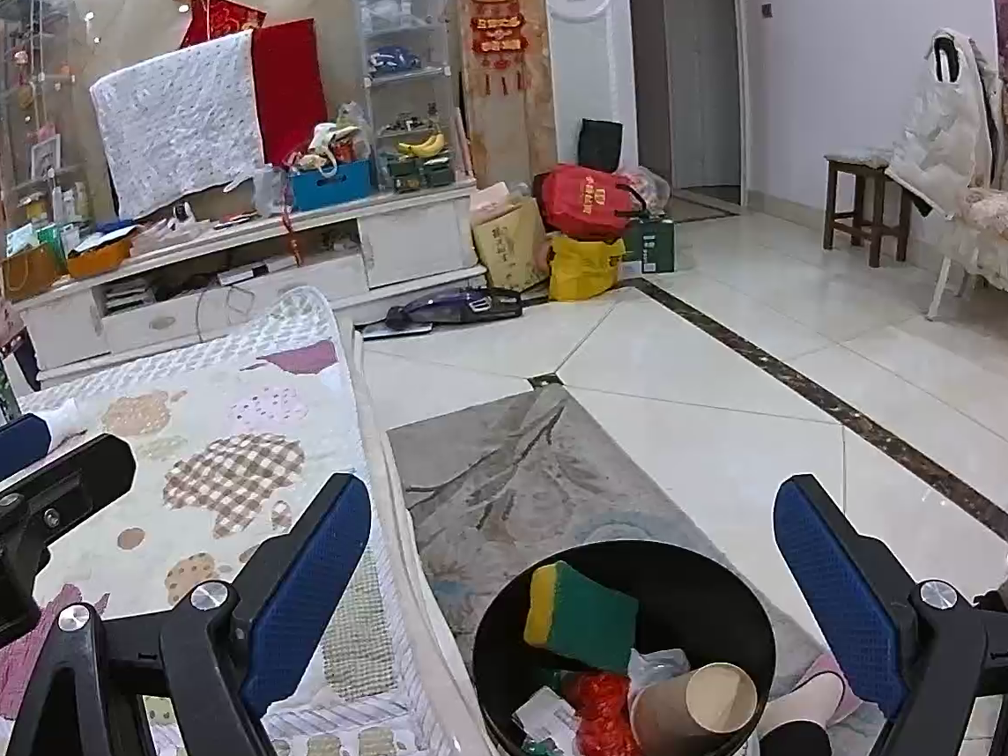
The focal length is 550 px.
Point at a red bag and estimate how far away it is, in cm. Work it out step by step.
Position in the image: (586, 203)
Opposite edges: (540, 194), (637, 217)
Size in pixels = sqrt((637 - 540)^2 + (217 - 194)^2) = 100 px
True size ≈ 36.8 cm
Depth = focal length * true size / size in pixels = 550 * 36.8 / 100 = 202.4 cm
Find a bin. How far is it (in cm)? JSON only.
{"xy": [693, 604], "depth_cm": 39.7}
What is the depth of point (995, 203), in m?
1.373
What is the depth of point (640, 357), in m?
1.622
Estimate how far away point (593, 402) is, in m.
1.412
